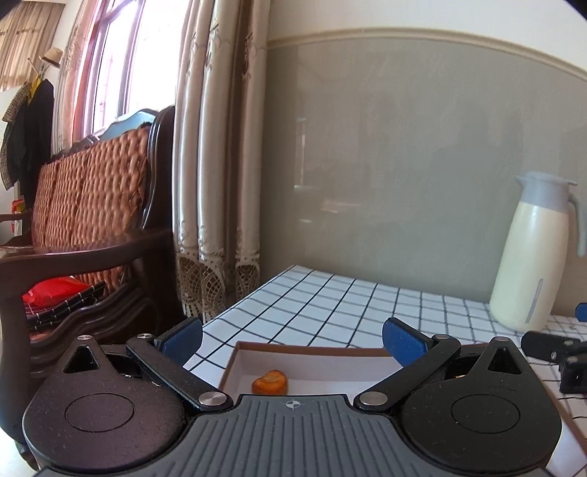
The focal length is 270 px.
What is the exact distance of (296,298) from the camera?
0.481m

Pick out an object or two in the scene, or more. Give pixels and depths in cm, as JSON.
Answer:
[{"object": "box", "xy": [312, 349], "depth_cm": 27.0}]

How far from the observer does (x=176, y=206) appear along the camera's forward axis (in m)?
0.603

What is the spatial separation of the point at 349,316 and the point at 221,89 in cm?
51.2

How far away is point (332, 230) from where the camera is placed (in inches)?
23.84

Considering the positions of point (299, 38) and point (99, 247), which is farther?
point (299, 38)

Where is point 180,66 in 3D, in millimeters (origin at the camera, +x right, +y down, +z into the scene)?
(-283, -468, 524)

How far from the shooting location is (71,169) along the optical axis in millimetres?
895

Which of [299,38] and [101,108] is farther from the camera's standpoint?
[101,108]

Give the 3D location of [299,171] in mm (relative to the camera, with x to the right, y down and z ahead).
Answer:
(13, -188, 607)

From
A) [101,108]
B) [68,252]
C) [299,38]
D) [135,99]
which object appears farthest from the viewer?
[101,108]

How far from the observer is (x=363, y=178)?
550 millimetres

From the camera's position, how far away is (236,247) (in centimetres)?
61.7

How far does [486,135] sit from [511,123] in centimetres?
7.2

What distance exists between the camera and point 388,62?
0.459 m

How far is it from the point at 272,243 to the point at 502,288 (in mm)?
526

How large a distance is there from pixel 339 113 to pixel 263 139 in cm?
19.5

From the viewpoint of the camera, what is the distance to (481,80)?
38.1 cm
